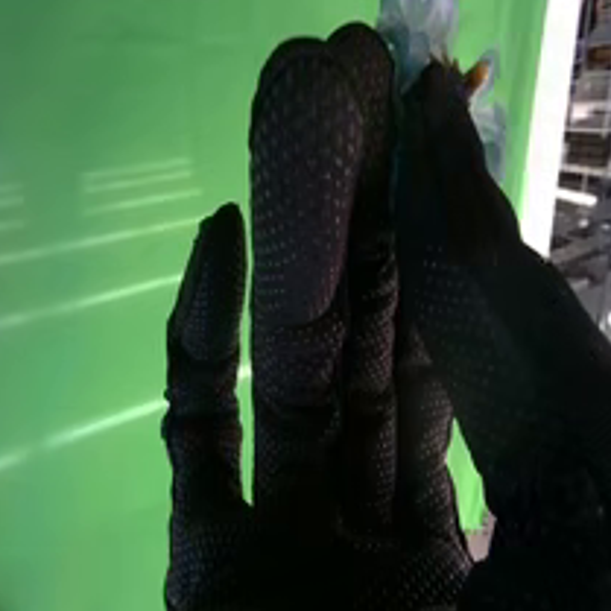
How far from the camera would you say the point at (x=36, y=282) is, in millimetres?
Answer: Somewhere near 388 millimetres.
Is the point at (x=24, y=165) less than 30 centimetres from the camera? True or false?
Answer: false
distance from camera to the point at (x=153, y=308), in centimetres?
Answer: Close to 45.2 centimetres.
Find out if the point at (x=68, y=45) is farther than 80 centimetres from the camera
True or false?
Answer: false
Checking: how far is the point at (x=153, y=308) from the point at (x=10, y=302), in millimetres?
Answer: 149 millimetres
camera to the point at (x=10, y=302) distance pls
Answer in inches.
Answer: That's 14.9 inches.
